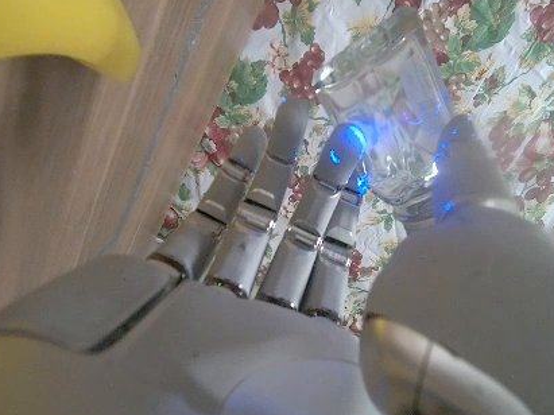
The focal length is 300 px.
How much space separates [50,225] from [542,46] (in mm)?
707

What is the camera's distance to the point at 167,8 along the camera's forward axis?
251mm

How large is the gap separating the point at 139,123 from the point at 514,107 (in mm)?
610

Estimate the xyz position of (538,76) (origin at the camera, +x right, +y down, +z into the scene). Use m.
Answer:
(0.459, -0.213, 0.488)

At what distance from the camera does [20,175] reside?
197 millimetres

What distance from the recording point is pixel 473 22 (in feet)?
1.572

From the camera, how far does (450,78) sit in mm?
519

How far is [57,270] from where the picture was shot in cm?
32.2

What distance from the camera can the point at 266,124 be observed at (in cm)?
61.5

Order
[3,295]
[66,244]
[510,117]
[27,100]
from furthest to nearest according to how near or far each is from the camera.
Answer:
[510,117]
[66,244]
[3,295]
[27,100]

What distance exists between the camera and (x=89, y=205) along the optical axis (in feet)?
1.023

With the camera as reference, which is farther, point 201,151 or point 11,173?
point 201,151

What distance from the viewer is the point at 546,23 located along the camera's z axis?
0.457 metres

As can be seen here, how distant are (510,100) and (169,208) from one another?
728 mm

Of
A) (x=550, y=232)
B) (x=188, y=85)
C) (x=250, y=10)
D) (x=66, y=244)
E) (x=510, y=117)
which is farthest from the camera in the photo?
(x=550, y=232)

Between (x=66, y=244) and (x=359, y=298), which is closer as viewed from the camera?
(x=66, y=244)

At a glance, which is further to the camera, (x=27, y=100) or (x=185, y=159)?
(x=185, y=159)

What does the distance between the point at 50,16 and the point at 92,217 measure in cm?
26.0

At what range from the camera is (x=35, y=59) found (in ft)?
0.536

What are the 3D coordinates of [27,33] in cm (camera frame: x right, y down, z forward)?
(-7.4, -4.8, 10.4)

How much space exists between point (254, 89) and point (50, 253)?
16.40 inches

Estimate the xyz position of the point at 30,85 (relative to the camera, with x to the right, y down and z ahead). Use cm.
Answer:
(-11.9, -5.4, 16.8)

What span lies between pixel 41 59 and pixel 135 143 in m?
0.169
